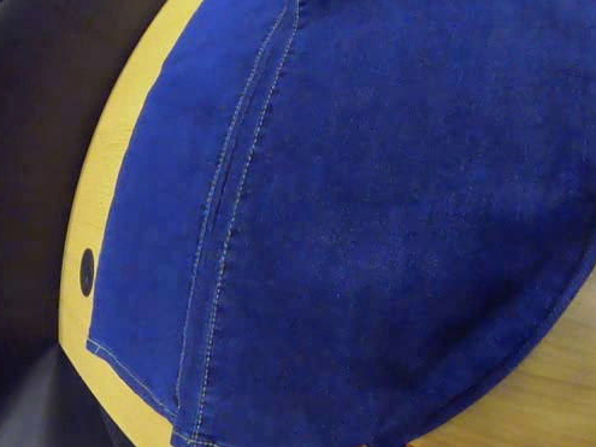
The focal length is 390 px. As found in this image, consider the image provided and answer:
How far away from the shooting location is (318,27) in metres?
0.21

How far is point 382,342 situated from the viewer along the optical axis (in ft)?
0.49

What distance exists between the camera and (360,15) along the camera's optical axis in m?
0.19

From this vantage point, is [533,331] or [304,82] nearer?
[533,331]

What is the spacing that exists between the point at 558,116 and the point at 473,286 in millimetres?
82

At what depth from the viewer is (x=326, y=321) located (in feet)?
0.55

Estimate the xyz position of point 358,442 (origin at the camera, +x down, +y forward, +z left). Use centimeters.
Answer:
(11.1, 14.6, -2.2)

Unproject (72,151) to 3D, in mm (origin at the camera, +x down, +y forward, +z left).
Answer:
(-132, 500, 343)

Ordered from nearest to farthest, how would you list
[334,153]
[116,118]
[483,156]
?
[483,156], [334,153], [116,118]

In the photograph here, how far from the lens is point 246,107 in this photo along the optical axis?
0.778 feet

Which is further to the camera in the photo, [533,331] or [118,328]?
[118,328]

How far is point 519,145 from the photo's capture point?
12.4 cm

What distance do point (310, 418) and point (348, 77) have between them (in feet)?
0.64

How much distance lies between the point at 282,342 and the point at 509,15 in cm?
21.1

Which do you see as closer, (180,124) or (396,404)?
(396,404)

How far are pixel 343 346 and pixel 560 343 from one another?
92 millimetres

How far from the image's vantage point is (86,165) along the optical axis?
20.04 inches

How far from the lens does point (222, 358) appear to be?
21.0 cm

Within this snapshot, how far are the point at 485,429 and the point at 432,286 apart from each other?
6.9 centimetres

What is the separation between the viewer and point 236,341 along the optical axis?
204mm

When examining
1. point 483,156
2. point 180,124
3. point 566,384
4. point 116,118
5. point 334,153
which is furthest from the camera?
point 116,118

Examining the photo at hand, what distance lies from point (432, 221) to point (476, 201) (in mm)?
19

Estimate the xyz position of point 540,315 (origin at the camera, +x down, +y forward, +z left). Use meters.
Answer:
(0.035, 0.110, -0.083)
